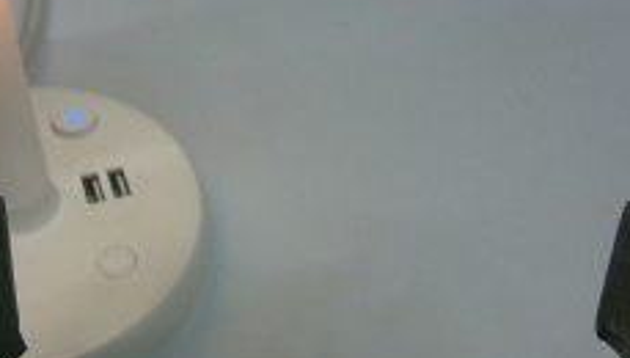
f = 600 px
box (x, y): can't see any box
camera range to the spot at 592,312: 23.2 cm
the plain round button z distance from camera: 17.4 cm
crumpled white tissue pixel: not visible
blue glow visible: 1
